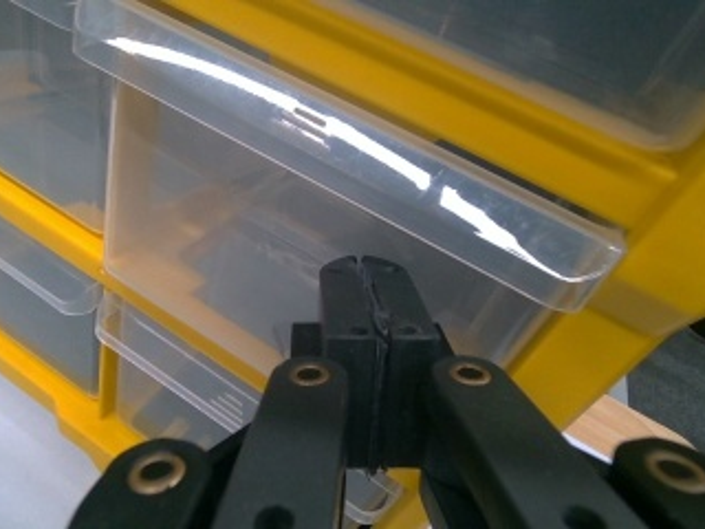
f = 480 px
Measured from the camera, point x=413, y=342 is 81 millimetres away.
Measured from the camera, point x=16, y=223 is 162 millimetres away.
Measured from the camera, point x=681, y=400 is 1453 millimetres away.
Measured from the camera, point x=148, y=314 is 151 millimetres away.
